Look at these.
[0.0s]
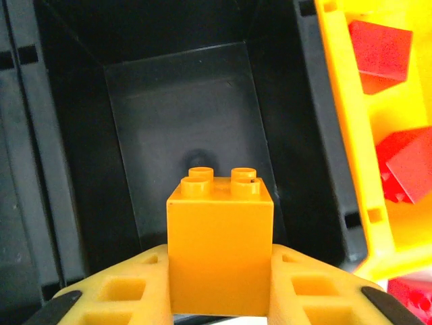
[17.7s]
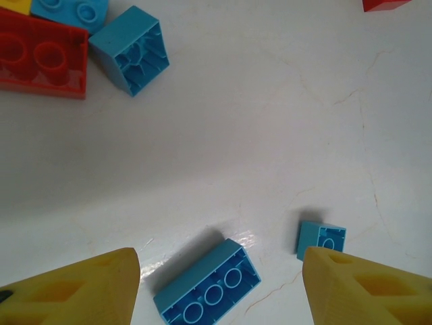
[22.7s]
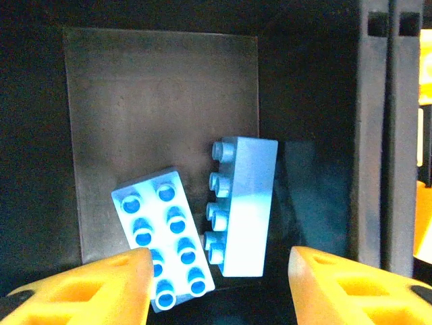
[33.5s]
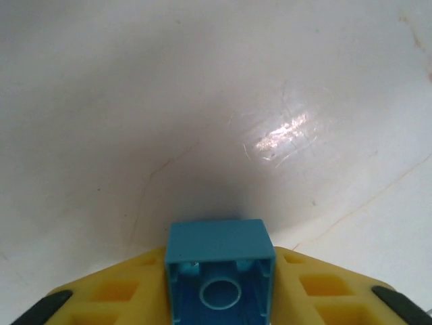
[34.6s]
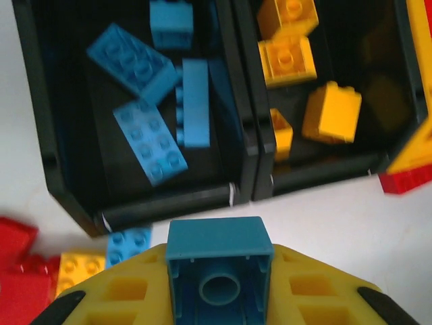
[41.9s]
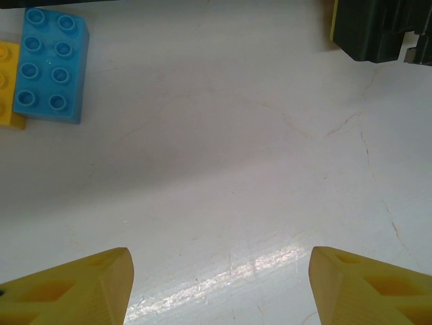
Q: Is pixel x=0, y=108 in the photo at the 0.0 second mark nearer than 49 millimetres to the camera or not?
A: no
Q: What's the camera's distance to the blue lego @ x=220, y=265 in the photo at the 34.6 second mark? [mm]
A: roughly 79 millimetres
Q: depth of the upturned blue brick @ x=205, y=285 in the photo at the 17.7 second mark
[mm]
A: roughly 165 millimetres
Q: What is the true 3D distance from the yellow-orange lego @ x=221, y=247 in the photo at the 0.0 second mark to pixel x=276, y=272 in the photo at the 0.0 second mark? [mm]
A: roughly 17 millimetres
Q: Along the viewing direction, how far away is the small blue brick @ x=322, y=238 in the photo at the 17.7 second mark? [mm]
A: roughly 209 millimetres
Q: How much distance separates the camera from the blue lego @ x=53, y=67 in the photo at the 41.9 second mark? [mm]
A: roughly 157 millimetres
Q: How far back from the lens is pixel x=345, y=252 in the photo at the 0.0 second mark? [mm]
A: roughly 108 millimetres
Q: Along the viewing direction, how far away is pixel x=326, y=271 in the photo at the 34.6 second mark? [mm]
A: roughly 71 millimetres
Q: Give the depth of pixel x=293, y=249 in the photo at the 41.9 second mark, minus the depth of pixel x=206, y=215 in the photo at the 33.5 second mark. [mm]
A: 118 millimetres
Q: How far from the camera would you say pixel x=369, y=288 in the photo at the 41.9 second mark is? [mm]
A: roughly 63 millimetres
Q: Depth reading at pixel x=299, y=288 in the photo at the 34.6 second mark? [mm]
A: roughly 72 millimetres
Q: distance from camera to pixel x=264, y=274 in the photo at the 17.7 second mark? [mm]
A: roughly 209 millimetres
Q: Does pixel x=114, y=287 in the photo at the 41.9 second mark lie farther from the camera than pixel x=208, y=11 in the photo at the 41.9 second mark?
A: no
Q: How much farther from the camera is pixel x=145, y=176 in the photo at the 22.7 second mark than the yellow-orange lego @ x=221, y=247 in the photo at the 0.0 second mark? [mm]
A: 56 millimetres
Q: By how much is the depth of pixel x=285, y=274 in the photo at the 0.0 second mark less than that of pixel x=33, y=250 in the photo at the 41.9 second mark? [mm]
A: 96 millimetres
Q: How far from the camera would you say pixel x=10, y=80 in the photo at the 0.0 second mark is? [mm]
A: roughly 100 millimetres
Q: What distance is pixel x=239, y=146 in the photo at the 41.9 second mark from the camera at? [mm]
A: roughly 206 millimetres
